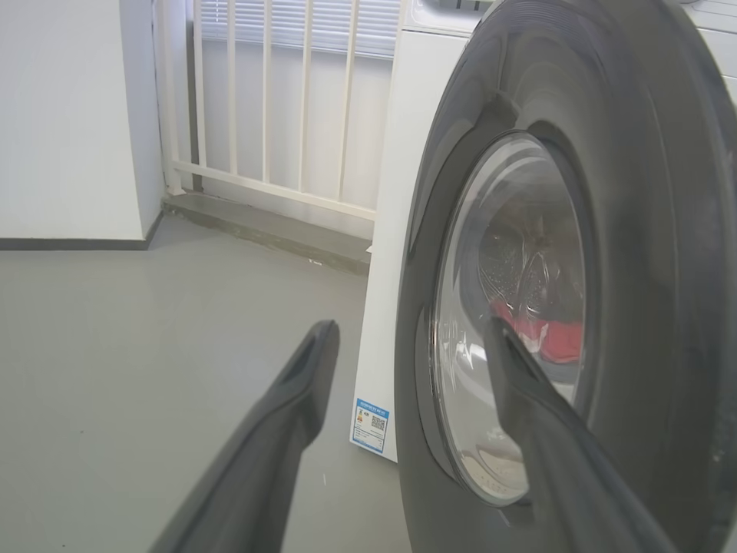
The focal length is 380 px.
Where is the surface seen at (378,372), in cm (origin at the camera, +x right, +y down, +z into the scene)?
(1.8, 16.1, 62.9)

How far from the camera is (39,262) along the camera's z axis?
4.349ft

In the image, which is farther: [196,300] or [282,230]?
[282,230]

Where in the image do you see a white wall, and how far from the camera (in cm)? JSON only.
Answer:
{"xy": [27, 116], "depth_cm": 116.4}

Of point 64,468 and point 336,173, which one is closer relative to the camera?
point 64,468

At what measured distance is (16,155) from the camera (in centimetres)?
121.0

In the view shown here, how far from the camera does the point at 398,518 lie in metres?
0.594

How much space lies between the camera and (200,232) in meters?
1.654

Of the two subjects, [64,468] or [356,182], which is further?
[356,182]

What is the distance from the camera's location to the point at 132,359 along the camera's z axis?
3.018 ft

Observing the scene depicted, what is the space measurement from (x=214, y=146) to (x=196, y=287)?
0.564 meters

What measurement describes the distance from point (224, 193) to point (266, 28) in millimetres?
661

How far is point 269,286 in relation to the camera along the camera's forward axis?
1288mm

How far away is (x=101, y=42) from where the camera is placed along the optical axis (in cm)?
109.8

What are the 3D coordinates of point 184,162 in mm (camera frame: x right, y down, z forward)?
(-703, -440, 1498)

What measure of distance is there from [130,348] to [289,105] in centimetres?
86.1

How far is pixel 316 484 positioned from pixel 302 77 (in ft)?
3.655

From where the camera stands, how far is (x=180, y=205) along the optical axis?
158.6cm

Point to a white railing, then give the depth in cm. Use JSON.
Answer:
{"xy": [264, 100], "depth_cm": 126.5}
